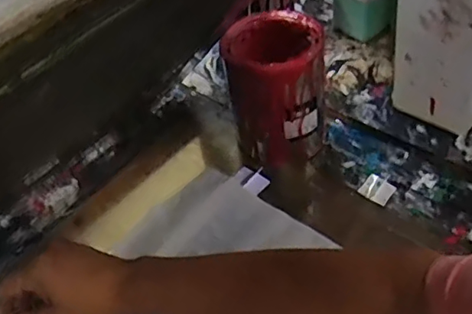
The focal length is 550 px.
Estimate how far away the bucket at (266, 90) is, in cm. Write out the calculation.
Opposite edges: (272, 11), (272, 169)
Real size ~ 18.0 cm
Size in pixels = 169 - 11 = 158 px
Depth = focal length * real size / size in pixels = 550 * 18.0 / 158 = 62.7 cm
